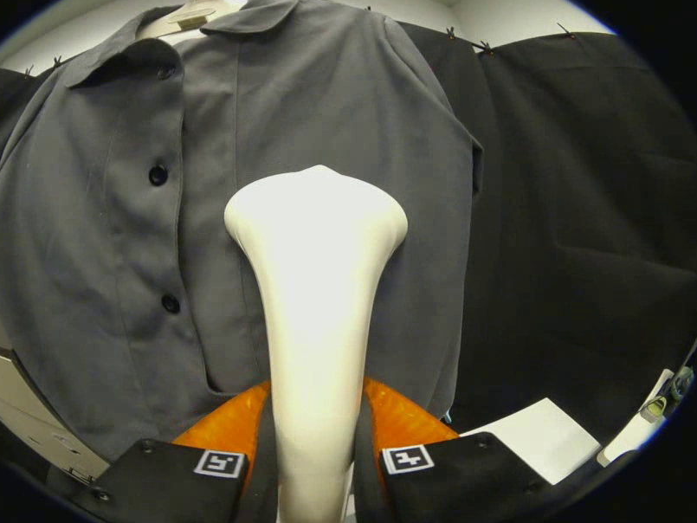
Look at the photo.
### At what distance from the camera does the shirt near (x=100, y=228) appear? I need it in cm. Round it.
around 15cm

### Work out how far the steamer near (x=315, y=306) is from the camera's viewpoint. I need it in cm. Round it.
around 11cm

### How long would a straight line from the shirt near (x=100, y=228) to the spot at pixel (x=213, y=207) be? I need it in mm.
around 99mm

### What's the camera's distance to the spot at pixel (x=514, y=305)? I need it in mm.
around 909mm

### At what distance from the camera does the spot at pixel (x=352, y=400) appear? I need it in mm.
around 104mm

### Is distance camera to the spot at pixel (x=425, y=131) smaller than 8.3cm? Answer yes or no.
no

